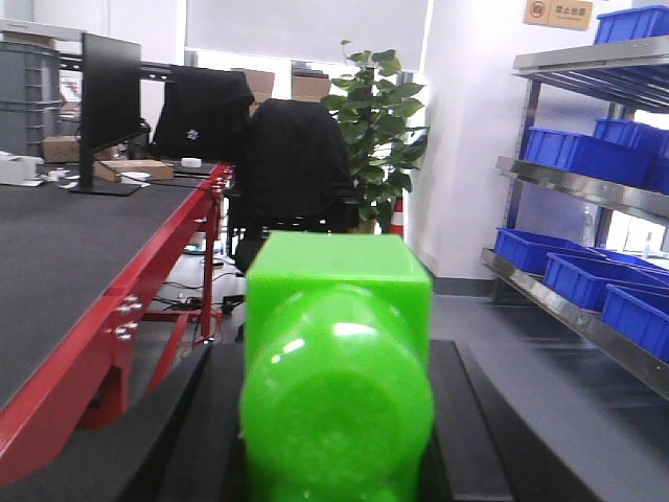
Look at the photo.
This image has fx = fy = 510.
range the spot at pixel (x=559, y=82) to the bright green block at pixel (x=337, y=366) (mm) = 3154
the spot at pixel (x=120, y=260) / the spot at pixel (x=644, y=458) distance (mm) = 1865
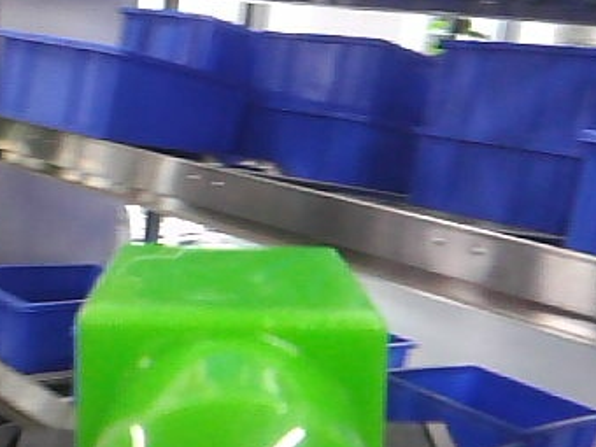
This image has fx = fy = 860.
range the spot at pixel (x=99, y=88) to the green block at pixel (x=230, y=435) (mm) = 1654
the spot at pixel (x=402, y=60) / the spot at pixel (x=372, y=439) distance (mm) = 1617
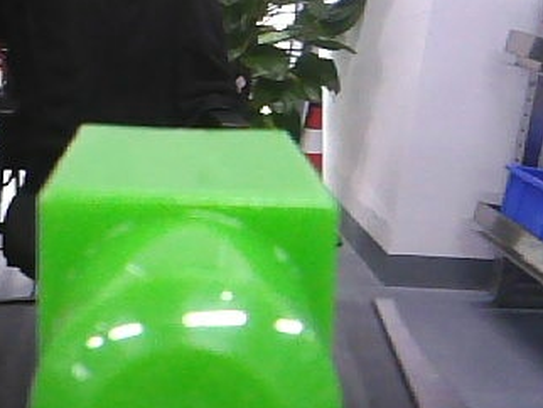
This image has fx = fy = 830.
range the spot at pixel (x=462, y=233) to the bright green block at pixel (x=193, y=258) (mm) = 2863
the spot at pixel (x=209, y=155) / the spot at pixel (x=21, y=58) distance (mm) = 2121
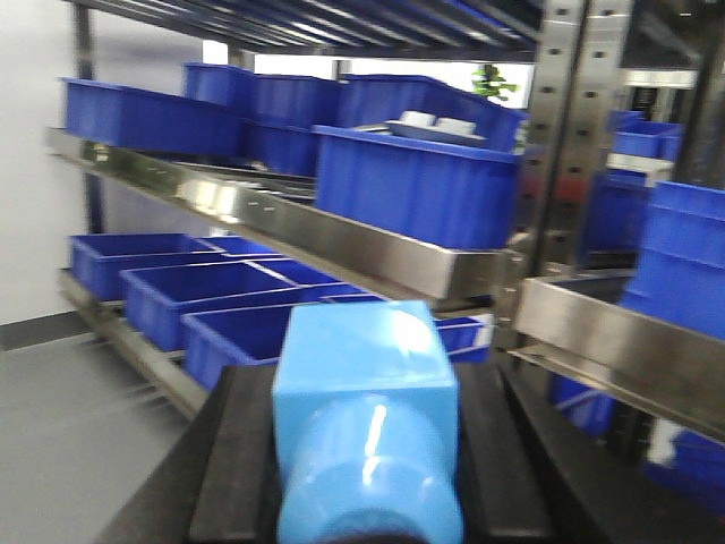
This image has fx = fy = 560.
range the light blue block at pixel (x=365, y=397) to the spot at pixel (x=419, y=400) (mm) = 9
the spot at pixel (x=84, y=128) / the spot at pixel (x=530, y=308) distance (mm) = 1570
